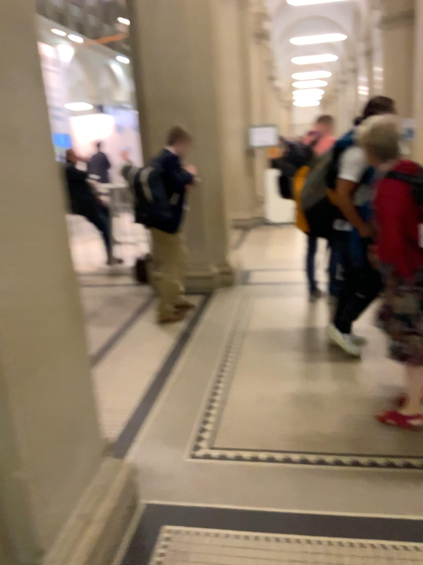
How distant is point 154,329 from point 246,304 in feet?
3.16

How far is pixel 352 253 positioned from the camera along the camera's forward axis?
334 centimetres

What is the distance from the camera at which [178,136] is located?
4027mm

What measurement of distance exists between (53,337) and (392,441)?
5.81ft

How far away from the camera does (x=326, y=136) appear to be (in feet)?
13.5

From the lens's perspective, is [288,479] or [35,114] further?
[288,479]

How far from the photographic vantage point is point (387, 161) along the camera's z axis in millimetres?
2242

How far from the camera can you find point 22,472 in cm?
142

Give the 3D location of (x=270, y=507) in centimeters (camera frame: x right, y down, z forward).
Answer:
(25, 97, 203)

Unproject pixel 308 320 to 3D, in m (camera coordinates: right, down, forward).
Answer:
(0.83, 0.34, 4.14)

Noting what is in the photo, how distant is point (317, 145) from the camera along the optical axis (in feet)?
13.4

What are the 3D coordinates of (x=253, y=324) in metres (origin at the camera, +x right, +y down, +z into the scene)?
(0.36, 0.38, 4.15)

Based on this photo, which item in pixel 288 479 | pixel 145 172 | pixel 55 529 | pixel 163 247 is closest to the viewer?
pixel 55 529

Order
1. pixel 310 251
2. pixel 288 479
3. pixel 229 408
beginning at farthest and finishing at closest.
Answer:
pixel 310 251 > pixel 229 408 > pixel 288 479

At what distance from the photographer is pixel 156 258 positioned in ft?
13.9

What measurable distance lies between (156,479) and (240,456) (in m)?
0.42

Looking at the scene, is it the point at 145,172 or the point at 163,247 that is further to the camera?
the point at 163,247

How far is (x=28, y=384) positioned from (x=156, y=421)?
54.7 inches

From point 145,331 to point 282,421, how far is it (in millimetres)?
1845

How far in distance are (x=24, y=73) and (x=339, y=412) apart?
2.27 metres

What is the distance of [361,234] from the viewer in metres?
2.39

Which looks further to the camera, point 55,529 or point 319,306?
point 319,306

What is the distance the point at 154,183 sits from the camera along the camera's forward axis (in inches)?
151
